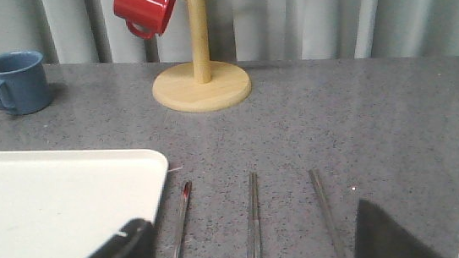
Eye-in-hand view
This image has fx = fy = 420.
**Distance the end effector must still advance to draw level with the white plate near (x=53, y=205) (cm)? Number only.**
27.3

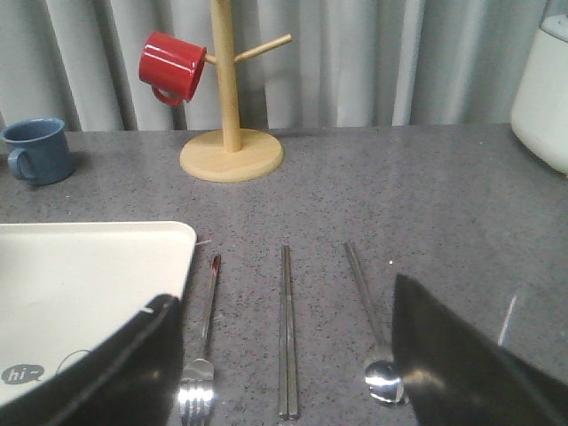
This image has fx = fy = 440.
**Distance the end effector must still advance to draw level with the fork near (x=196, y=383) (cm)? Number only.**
16.0

